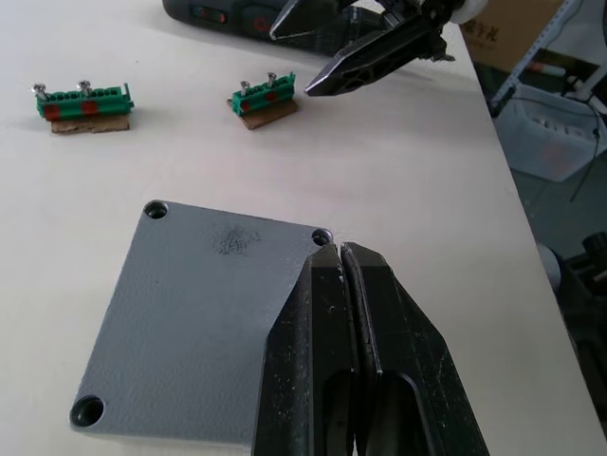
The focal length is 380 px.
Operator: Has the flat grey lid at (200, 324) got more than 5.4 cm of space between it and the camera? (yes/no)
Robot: yes
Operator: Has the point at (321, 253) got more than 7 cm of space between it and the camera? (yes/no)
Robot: yes
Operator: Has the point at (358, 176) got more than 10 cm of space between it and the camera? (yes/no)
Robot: yes
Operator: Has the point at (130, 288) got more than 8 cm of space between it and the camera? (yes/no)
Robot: yes
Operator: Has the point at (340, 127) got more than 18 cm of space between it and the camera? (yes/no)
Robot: yes
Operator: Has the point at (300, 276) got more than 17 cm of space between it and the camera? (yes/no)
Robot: no
